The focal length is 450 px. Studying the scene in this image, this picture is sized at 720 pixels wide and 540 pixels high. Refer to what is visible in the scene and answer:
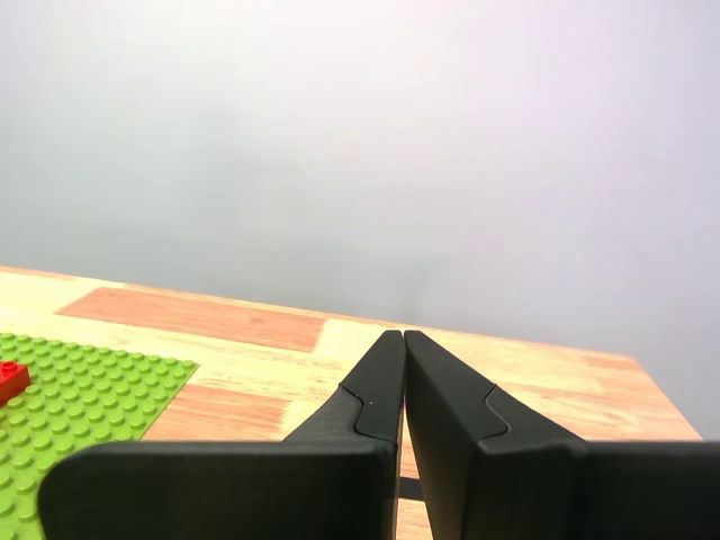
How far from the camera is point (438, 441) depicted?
76mm

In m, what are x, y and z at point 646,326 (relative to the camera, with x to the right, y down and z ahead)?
(0.656, 0.134, 1.036)

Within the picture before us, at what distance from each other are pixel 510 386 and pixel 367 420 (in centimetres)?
41.3

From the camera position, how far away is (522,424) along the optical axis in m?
0.062

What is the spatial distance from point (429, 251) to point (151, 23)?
774 millimetres

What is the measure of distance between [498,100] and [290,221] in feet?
1.729

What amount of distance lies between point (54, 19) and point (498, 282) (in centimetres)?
113.7

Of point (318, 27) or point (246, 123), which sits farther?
point (246, 123)

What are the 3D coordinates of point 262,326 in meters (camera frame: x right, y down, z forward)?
(-0.117, 0.064, 0.497)

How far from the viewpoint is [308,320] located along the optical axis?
1.713 ft

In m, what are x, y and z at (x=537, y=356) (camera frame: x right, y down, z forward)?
(0.191, 0.097, 0.499)

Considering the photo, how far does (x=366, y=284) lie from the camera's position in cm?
109.0

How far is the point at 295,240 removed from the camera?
106.8 cm

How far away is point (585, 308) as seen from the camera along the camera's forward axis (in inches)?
40.99

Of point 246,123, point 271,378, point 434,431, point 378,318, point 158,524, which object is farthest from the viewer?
point 378,318

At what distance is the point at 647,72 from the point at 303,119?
0.695 m

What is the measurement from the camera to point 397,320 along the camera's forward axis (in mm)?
1116

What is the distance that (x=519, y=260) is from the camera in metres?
1.022

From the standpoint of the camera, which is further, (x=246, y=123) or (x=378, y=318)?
(x=378, y=318)

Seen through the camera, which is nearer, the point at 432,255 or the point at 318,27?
the point at 318,27

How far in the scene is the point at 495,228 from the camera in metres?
1.003

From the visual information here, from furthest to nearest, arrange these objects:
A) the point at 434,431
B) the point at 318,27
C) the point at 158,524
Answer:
the point at 318,27 > the point at 434,431 > the point at 158,524

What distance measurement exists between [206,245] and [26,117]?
0.499 m
